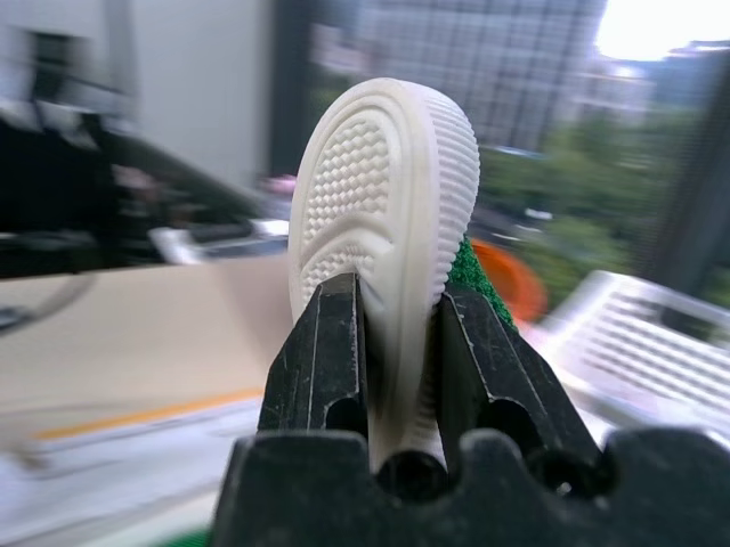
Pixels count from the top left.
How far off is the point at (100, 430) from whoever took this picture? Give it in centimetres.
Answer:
34.3 cm
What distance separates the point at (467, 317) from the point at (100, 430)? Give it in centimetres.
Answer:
36.4 cm
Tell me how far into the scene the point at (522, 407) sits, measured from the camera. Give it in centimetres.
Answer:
6.4 cm
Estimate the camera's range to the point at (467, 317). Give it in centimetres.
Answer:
7.3 cm
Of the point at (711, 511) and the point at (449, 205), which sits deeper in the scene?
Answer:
the point at (449, 205)
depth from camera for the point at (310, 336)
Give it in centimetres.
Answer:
7.0 cm
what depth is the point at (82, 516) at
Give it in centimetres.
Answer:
28.4 cm
